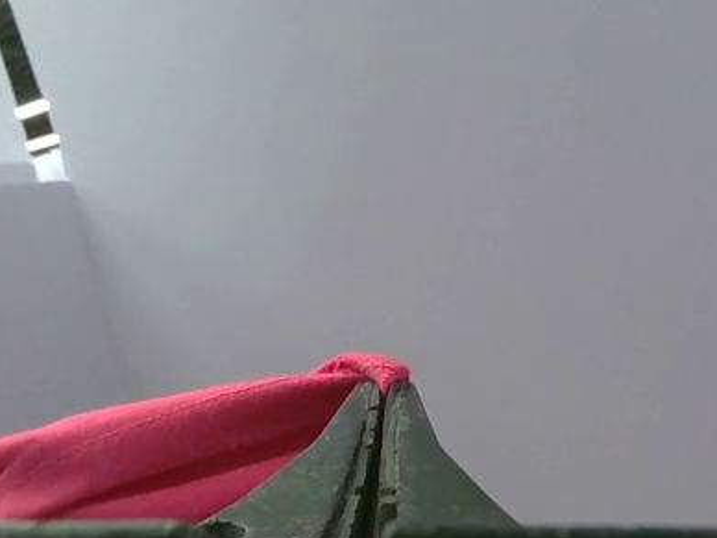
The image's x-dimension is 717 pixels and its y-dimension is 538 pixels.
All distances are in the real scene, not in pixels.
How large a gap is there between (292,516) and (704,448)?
79.3 cm

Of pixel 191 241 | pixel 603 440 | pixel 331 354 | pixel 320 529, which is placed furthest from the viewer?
pixel 191 241

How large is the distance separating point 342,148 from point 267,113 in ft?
0.390

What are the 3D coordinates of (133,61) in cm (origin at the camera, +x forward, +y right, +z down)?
(104.8, -31.1, -28.7)

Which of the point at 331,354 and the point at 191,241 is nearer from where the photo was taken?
the point at 331,354

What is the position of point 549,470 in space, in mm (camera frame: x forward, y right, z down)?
(845, 229, 241)

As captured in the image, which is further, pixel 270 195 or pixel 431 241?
pixel 270 195

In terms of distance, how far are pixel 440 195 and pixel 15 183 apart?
663 millimetres

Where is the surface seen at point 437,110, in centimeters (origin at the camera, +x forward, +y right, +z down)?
(82.7, 9.0, -17.9)

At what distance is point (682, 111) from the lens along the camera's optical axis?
2.284ft

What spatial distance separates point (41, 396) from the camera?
109.7 cm

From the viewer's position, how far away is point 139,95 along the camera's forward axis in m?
1.052

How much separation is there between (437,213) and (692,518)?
450 millimetres

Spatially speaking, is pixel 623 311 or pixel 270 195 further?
pixel 270 195

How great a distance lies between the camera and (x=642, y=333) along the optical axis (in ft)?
2.504

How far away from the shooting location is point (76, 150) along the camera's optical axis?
113.6 cm

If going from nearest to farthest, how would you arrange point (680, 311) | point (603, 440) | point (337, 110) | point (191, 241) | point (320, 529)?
point (320, 529), point (680, 311), point (603, 440), point (337, 110), point (191, 241)

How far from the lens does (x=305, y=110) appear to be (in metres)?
0.913

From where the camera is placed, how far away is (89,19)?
3.538ft

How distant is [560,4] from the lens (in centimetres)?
73.7

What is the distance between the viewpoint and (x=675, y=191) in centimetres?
71.4

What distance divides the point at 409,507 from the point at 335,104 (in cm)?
84.2

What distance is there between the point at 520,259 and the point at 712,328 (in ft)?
0.710
